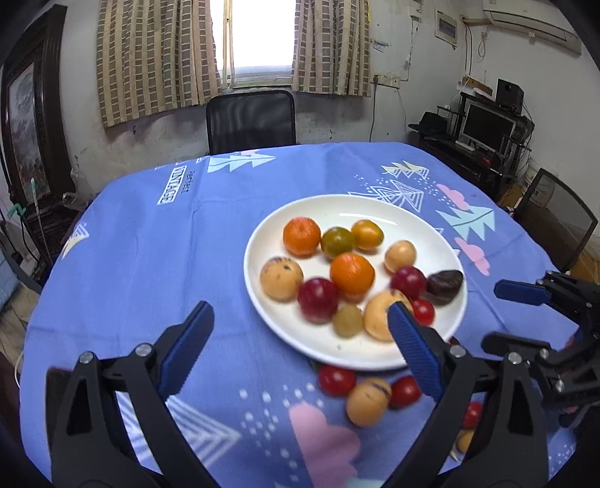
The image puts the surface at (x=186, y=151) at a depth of 1.130 metres.
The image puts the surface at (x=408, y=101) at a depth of 1.286 metres.
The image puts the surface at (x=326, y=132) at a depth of 1.336 metres.
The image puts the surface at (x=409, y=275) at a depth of 0.210 metres.
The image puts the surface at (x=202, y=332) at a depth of 0.095 metres.
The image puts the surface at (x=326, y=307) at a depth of 0.194 metres.
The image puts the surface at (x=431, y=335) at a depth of 0.077 metres.
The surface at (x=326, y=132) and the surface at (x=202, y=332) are 1.446 metres apart.
